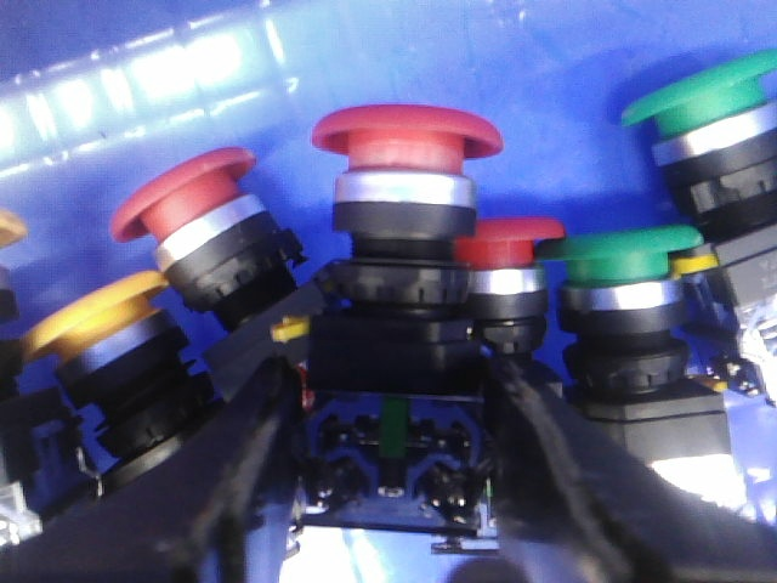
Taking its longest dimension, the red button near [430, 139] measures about 37 millimeters.
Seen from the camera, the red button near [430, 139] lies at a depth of 112 millimeters.
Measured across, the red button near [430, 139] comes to 11 millimeters.
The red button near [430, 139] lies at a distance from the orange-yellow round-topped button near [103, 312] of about 84 millimeters.
